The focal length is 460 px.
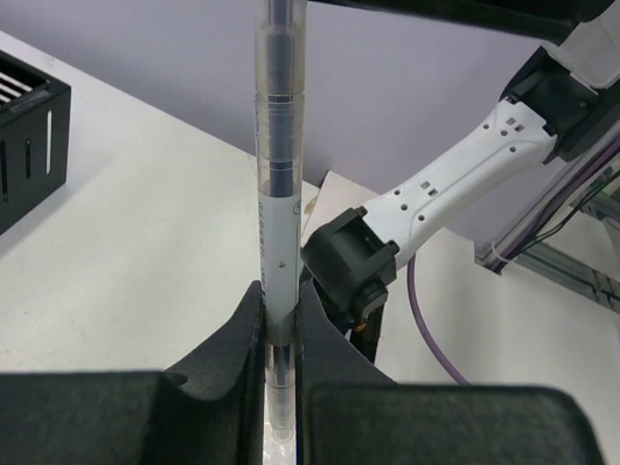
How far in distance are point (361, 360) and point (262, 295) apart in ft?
0.152

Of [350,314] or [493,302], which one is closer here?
[350,314]

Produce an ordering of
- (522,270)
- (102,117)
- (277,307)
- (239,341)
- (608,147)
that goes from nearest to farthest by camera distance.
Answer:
(239,341) → (277,307) → (608,147) → (102,117) → (522,270)

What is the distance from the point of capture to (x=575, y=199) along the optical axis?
648mm

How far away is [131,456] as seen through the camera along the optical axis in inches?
1.51

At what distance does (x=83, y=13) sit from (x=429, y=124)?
0.540m

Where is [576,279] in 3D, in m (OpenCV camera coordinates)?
(0.485, 0.086, 0.825)

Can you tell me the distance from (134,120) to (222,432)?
2.191 feet

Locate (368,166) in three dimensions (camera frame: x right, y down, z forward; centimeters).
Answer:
(9.2, -10.4, 72.0)

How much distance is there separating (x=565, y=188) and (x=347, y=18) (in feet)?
1.246

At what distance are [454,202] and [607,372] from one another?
0.463 metres

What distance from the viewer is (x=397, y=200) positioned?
16.90 inches

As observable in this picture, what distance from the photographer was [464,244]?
0.754 m

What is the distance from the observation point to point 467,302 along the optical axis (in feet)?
2.149

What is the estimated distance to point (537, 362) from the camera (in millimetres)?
624

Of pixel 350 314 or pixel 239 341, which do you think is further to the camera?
pixel 350 314

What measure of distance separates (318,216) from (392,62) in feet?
0.767

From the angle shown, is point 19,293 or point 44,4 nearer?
point 19,293

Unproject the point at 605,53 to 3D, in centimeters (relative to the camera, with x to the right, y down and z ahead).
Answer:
(22.6, -13.7, 34.8)

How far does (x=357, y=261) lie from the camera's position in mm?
412

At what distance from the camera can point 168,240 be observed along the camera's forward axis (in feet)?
1.735

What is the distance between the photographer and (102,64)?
2.359ft

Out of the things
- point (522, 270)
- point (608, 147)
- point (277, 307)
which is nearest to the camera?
point (277, 307)
